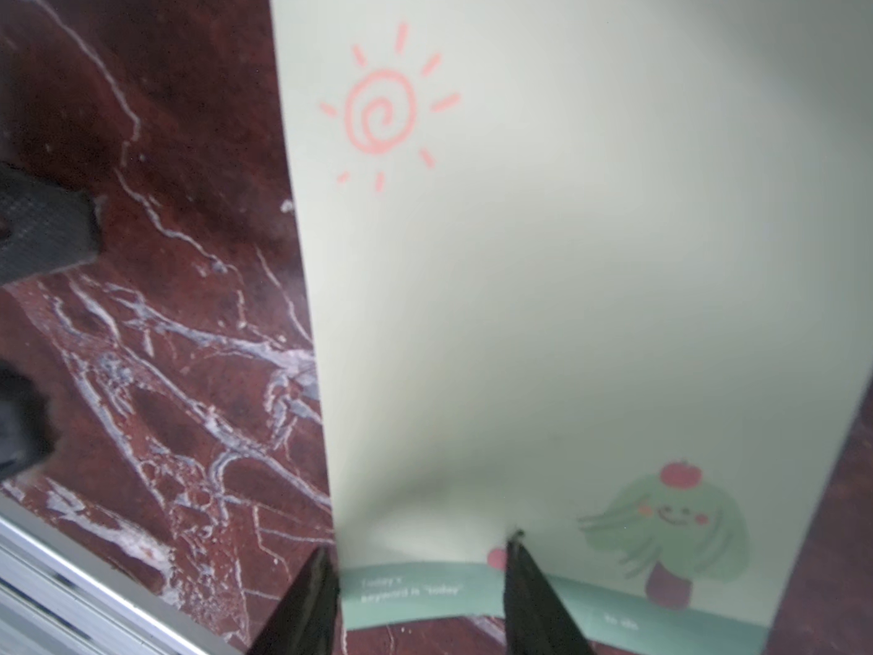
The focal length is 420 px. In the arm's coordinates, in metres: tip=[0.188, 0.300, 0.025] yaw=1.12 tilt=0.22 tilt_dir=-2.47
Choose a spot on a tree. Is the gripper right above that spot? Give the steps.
Tree: at (675, 525)
Where the gripper would land: (419, 562)
Offset right in the image ≈ 0.051 m
Offset up in the image ≈ 0.019 m
Image right, in the arm's axes = (cos(yaw), sin(yaw)) = (cos(1.12), sin(1.12)) = (0.436, 0.900)
Image up, in the arm's axes = (-sin(yaw), cos(yaw)) = (-0.900, 0.436)
Move = offset right × image right + offset up × image up = 0.051 × (0.436, 0.900) + 0.019 × (-0.900, 0.436) = (0.005, 0.054) m
Target = tip + move = (0.188, 0.300) + (0.005, 0.054) = (0.193, 0.354) m
Distance to move = √(0.005² + 0.054²) = 0.054 m
Lined up (within 0.02 m)? 0.054 ≥ 0.02, so no
